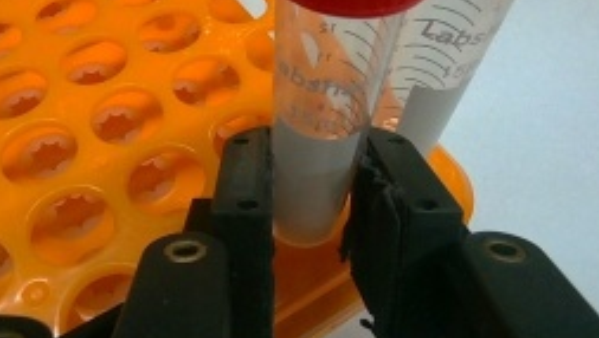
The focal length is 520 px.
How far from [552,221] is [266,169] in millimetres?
126

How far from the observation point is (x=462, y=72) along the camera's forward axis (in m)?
0.081

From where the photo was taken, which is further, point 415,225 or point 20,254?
point 20,254

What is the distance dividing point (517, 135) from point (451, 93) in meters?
0.127

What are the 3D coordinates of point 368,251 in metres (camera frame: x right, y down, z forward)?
(0.011, 0.014, 0.088)

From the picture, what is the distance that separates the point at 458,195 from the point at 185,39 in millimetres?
86

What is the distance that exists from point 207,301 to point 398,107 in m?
0.042

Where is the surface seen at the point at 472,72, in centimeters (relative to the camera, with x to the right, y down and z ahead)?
(2.8, -1.6, 8.4)

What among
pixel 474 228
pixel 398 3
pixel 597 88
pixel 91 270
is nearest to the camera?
pixel 398 3

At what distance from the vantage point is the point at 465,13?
0.237ft

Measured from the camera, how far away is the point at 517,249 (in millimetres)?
75

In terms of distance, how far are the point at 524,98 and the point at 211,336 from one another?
0.182m

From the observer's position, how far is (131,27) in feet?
0.471

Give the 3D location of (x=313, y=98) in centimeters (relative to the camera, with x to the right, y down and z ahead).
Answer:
(0.2, -0.8, 6.0)

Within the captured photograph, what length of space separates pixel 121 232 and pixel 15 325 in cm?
4.9

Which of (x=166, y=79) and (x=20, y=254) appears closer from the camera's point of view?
(x=20, y=254)

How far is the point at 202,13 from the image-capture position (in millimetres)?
149

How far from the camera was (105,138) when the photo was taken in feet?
0.408

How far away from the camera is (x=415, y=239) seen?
0.247 feet

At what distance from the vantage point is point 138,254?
10.1 cm

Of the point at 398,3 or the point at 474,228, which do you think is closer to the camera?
the point at 398,3

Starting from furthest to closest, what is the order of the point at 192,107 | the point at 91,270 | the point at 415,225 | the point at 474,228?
the point at 474,228
the point at 192,107
the point at 91,270
the point at 415,225

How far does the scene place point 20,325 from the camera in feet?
0.201
